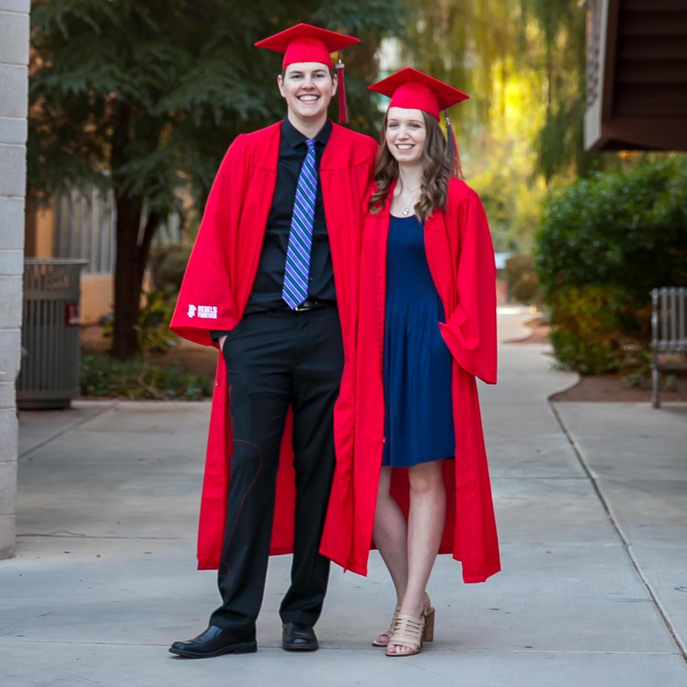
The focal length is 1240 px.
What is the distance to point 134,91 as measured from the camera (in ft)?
40.2

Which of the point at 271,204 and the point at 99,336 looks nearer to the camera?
the point at 271,204

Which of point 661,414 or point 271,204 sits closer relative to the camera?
point 271,204

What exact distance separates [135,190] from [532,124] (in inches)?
652

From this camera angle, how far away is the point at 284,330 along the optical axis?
417cm

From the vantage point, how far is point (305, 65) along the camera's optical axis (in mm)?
4191

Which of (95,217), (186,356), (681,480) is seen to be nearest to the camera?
(681,480)

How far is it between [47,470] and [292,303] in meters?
4.38

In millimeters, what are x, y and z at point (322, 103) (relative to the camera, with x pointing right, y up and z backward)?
(-73, 819, -4230)

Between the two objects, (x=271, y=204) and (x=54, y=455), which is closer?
(x=271, y=204)

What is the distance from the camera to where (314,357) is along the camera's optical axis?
13.7 feet

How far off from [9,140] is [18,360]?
996 millimetres

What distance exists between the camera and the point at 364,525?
4164 millimetres

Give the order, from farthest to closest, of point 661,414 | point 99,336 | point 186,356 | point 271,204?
point 99,336 > point 186,356 > point 661,414 > point 271,204

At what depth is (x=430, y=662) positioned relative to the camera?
419 cm

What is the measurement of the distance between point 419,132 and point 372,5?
30.2 feet

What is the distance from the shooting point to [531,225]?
115 feet

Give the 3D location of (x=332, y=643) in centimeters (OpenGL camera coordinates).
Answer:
(-4, -107, -442)

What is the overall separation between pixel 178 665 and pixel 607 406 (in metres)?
7.89

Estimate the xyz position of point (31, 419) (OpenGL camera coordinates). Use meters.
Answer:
(-2.59, -0.63, -10.34)

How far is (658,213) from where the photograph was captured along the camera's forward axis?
44.8 feet

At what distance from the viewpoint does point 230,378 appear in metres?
4.23

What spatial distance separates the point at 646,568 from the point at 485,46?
15765 millimetres
